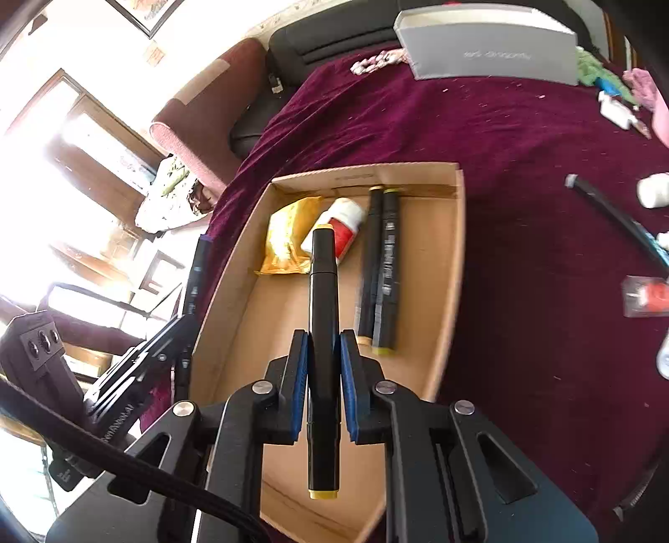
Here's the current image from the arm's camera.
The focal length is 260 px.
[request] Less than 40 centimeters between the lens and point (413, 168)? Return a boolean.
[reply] true
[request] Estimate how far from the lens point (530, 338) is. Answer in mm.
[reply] 125
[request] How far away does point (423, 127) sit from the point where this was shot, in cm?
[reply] 24.2
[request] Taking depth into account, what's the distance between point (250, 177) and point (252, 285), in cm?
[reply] 17.7
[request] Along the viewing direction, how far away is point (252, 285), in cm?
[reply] 25.9
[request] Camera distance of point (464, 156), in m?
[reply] 0.204
